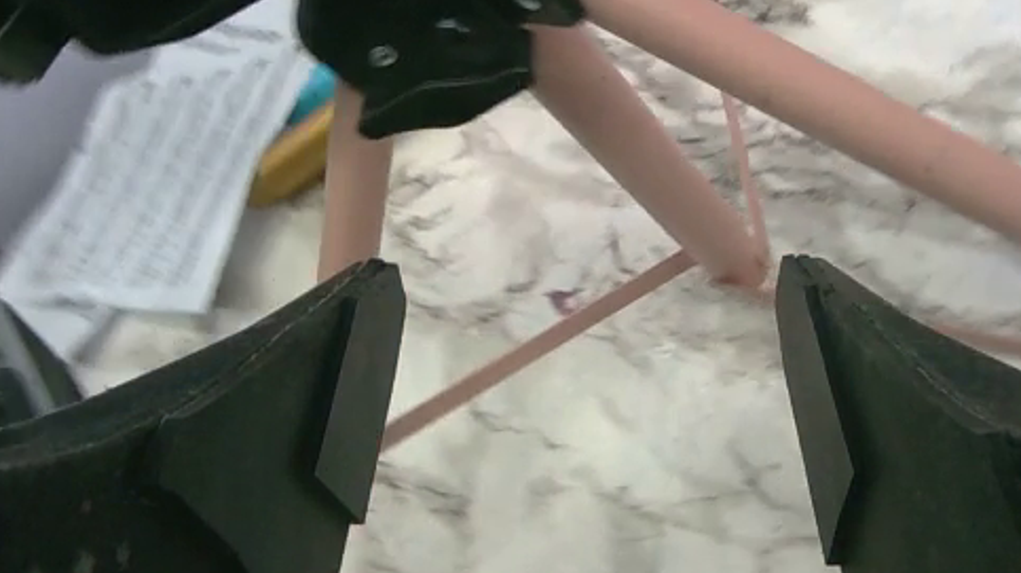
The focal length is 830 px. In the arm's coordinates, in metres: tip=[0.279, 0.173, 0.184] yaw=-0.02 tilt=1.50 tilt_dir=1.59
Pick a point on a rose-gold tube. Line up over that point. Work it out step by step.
Rose-gold tube: pixel (639, 5)
Spot straight below the gripper: (863, 494)
Error right in the picture ≈ 0.025 m (measured parallel to the ground, though from here the point appears left of the landing spot)
Error up in the picture ≈ 0.034 m
Picture right, in the arm's axes = (cos(yaw), sin(yaw)) = (cos(-0.02), sin(-0.02)) = (1.000, -0.020)
Picture up, in the arm's axes = (-sin(yaw), cos(yaw)) = (0.020, 1.000)
Move = error right * picture right + error up * picture up = 0.025 * (1.000, -0.020) + 0.034 * (0.020, 1.000) = (0.026, 0.034) m
Goal = tip + move = (0.279, 0.173) + (0.026, 0.034) = (0.305, 0.207) m
Length of the move = sqrt(0.026^2 + 0.034^2) = 0.043 m
Lined up before the move (within 0.02 m)? 0.043 >= 0.02, so no
